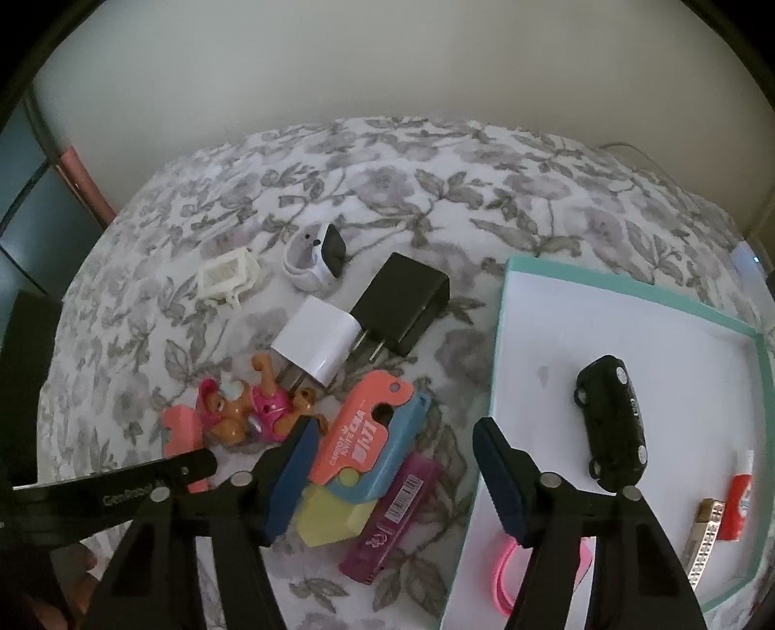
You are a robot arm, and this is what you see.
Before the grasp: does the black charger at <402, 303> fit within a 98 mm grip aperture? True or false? true
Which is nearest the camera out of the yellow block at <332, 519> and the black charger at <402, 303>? yellow block
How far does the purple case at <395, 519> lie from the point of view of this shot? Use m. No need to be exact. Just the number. 0.13
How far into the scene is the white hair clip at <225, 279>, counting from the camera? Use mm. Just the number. 209
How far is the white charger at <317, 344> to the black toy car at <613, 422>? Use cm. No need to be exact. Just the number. 17
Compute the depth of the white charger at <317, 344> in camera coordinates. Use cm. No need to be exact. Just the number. 17
